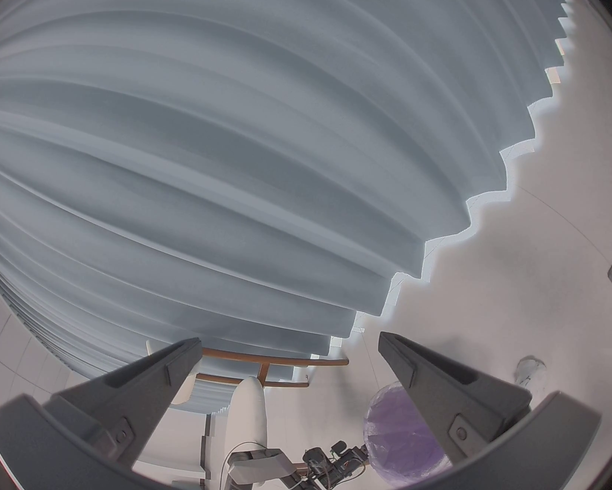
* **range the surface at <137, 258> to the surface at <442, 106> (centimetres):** 86.4
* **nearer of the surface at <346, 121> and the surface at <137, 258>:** surface at <346, 121>
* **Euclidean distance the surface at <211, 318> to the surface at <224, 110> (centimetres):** 65.8
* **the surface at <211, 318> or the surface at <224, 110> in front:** surface at <224, 110>
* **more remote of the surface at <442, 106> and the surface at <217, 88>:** surface at <442, 106>
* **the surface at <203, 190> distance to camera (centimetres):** 40.1
